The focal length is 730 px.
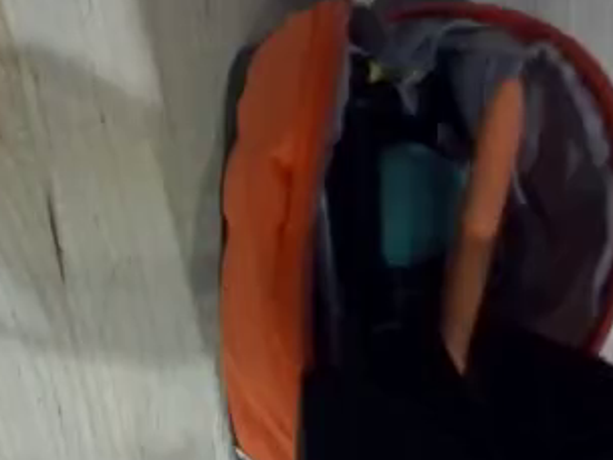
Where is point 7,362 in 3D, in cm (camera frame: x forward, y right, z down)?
(26.2, -10.9, 4.8)

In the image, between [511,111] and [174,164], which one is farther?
[174,164]

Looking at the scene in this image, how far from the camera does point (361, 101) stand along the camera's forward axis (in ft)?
0.76

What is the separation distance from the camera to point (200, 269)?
266 mm

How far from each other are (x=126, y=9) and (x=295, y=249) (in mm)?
102

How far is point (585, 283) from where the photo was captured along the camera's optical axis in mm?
212

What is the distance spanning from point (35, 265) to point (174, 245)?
0.05 meters

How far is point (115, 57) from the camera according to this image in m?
0.23

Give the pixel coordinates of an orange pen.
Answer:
(478,216)

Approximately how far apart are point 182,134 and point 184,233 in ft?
0.12

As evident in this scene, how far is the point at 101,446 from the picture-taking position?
28.2 cm

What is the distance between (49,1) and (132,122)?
4.3 cm

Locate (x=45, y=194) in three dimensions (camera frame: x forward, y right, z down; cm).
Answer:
(24.5, -8.7, -1.2)

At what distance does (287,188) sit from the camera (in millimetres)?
189

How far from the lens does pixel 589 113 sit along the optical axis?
20.8 centimetres

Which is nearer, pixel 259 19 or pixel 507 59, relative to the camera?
pixel 507 59

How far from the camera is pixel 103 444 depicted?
28.2cm

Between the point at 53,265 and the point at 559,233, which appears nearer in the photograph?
the point at 559,233
